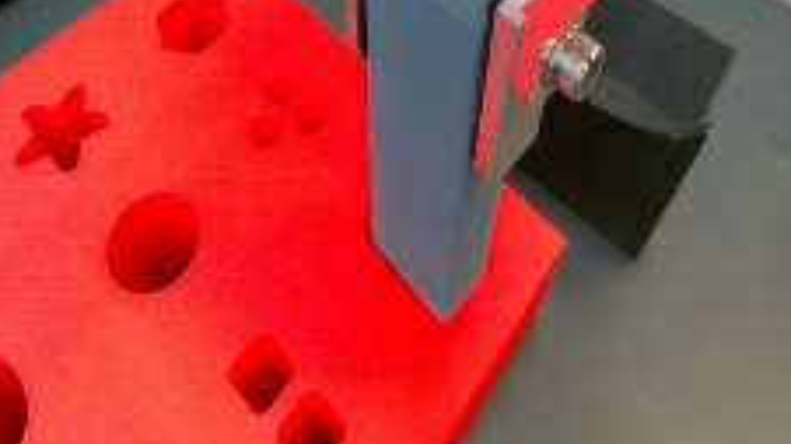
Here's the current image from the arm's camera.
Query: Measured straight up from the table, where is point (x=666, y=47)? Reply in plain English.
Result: Its height is 23 mm.
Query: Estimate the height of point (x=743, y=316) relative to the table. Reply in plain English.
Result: It's 0 mm up.
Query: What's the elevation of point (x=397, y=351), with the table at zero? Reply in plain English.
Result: It's 48 mm up.
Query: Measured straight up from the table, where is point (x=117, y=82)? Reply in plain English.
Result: Its height is 47 mm.
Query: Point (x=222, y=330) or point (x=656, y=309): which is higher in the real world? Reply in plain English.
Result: It's point (x=222, y=330).
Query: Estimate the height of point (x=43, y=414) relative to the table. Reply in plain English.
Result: Its height is 48 mm.
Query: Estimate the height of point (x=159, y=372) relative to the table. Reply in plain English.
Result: It's 48 mm up.
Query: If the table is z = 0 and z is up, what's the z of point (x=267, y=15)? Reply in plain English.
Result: Its height is 48 mm.
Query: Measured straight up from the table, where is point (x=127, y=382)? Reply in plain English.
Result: Its height is 48 mm.
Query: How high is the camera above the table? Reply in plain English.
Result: The camera is at 233 mm.
